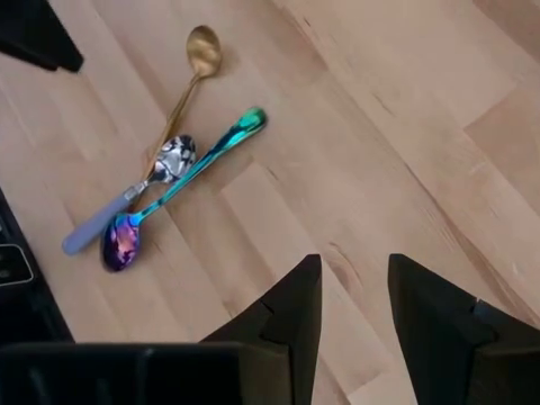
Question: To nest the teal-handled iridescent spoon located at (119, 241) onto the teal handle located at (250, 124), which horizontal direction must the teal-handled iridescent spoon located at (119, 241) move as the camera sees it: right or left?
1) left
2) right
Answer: 2

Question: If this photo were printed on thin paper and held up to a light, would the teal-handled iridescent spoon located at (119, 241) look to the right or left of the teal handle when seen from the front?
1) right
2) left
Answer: 2

